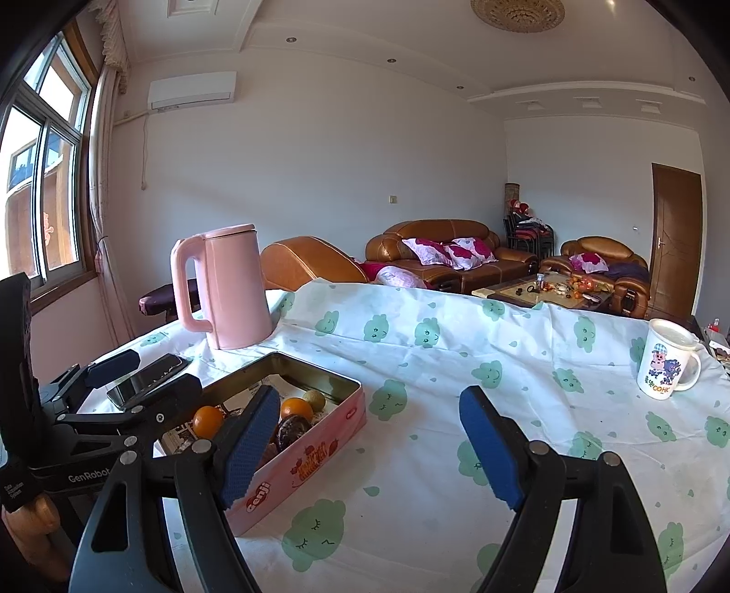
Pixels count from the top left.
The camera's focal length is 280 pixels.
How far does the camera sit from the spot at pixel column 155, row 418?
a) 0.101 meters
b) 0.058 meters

a

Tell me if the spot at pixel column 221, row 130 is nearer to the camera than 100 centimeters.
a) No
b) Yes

a

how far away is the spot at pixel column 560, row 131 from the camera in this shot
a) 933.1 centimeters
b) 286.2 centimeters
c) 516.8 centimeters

b

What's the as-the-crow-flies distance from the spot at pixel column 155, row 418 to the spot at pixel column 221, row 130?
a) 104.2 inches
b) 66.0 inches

a

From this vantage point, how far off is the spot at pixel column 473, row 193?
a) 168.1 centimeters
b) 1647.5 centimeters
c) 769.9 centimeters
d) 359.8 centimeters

d

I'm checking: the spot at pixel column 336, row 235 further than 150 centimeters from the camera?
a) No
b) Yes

b

